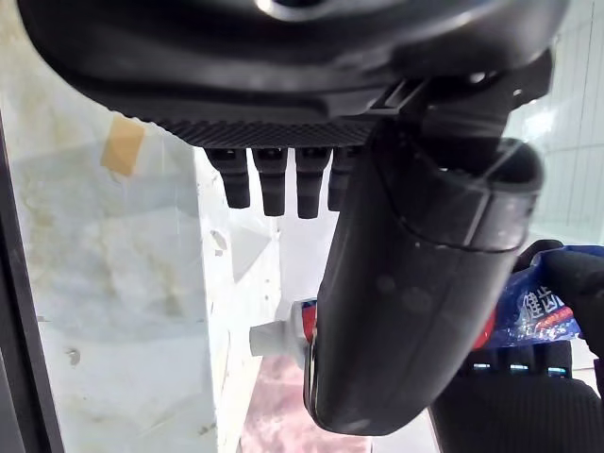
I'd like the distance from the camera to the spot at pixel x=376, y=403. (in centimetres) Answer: 7.9 centimetres
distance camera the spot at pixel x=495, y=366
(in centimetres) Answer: 16.0 centimetres
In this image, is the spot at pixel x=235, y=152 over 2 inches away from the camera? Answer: Yes
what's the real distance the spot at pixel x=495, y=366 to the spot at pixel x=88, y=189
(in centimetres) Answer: 29.3 centimetres
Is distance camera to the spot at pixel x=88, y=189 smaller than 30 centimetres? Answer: Yes
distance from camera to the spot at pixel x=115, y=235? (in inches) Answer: 8.6 inches
